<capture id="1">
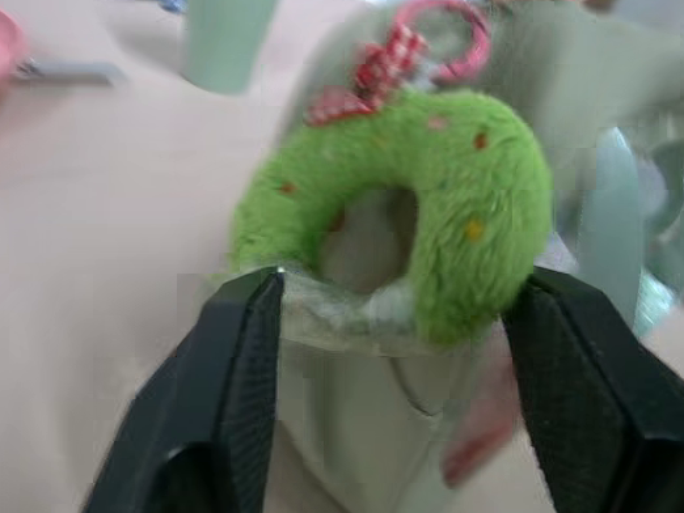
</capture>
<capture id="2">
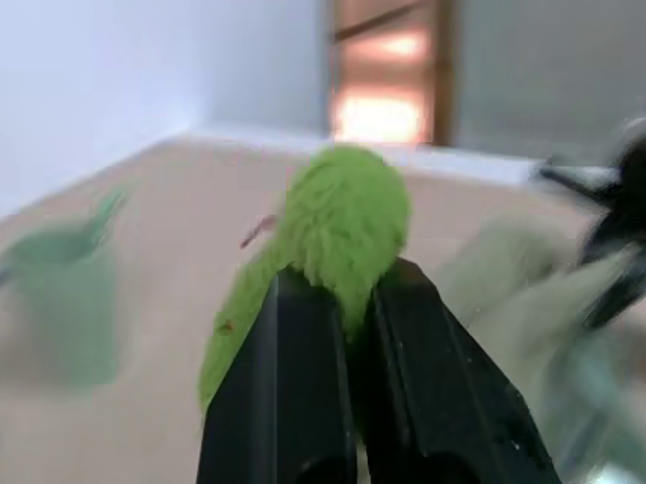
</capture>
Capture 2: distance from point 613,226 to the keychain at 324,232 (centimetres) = 25.6
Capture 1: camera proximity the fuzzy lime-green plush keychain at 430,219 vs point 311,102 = fuzzy lime-green plush keychain at 430,219
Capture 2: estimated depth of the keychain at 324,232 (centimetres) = 8.1
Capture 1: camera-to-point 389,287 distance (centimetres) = 10.2
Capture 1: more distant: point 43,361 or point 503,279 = point 43,361
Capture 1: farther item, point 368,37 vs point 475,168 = point 368,37
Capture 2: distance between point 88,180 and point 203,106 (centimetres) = 27.0
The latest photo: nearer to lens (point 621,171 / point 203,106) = point 621,171
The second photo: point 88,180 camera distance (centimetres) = 75.6
